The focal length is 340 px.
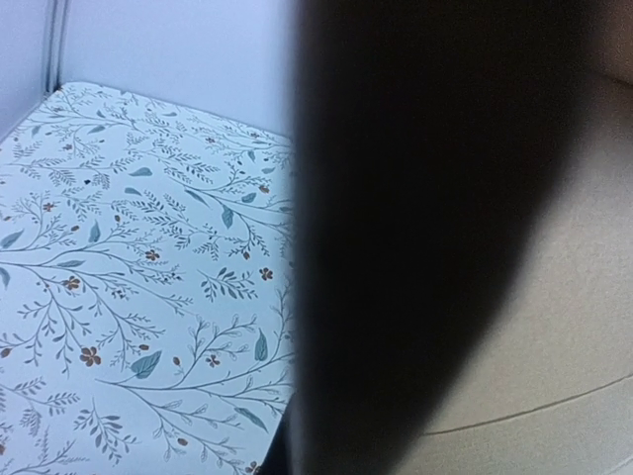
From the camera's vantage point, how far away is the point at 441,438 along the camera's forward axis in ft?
0.35

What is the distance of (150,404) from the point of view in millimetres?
226

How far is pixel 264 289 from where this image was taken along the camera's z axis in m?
0.36

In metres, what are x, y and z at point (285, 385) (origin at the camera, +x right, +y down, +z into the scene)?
(-0.026, 0.142, 0.292)

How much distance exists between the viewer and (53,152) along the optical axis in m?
0.34

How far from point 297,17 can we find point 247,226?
34.0cm

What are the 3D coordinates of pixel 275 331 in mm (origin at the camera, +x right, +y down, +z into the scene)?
(-39, 99, 330)

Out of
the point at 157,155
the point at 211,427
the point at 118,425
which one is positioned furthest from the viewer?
the point at 157,155

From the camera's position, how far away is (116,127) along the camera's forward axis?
1.409 feet

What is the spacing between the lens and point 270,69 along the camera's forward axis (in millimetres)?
522

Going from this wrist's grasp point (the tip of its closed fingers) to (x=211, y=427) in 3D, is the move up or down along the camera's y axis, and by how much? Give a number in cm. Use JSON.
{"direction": "down", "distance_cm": 10.7}

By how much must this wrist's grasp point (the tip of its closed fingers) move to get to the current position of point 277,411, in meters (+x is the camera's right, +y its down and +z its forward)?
(-0.033, 0.107, 0.180)

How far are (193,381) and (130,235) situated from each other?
171 mm

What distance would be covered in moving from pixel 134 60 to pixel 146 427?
546 millimetres

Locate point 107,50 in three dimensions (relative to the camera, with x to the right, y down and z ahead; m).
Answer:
(-0.353, -0.311, 0.446)

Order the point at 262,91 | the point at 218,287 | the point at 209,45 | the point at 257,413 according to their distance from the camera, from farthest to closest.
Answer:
the point at 262,91 > the point at 209,45 > the point at 218,287 > the point at 257,413

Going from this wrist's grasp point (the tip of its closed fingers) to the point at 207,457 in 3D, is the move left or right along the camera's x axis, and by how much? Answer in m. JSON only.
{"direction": "left", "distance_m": 0.084}

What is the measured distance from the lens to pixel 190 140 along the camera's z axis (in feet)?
1.59

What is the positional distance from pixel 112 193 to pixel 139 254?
97 mm

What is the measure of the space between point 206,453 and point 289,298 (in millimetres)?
188

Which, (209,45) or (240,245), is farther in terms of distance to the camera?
(209,45)

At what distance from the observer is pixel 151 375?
24.4cm

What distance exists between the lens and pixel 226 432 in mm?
238

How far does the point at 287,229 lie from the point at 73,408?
325 millimetres

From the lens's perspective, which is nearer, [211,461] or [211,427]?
[211,461]

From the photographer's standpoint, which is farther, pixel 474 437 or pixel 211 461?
pixel 211 461

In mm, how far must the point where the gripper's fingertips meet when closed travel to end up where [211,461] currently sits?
195
